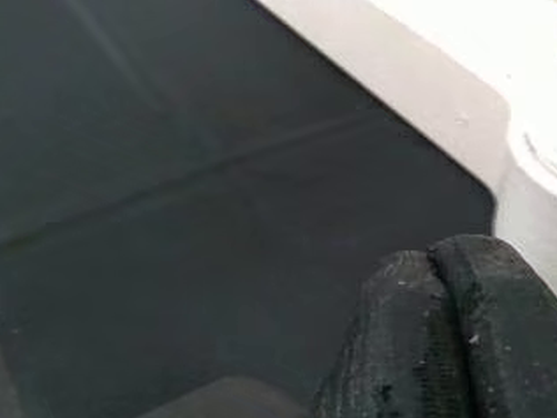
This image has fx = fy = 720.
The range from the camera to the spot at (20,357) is 0.18 meters.
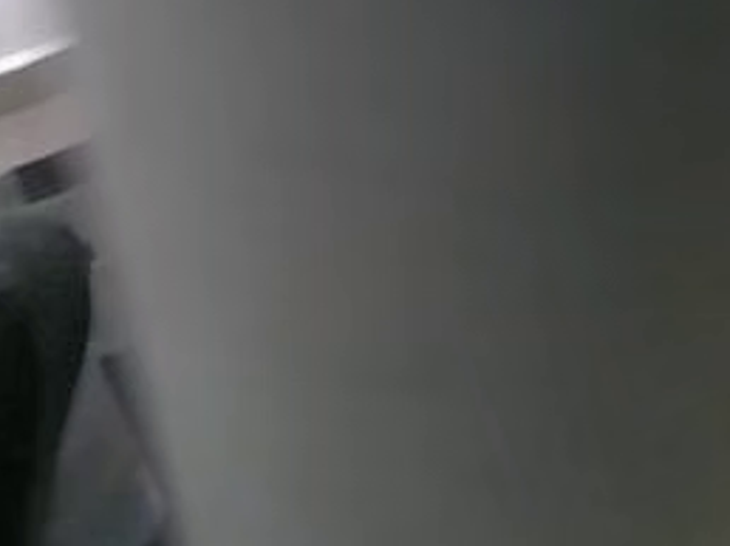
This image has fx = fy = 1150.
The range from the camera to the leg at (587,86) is 0.04 meters.
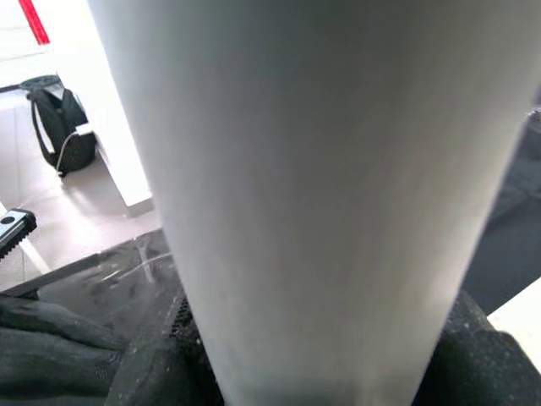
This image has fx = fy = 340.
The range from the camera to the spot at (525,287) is 0.21 meters.
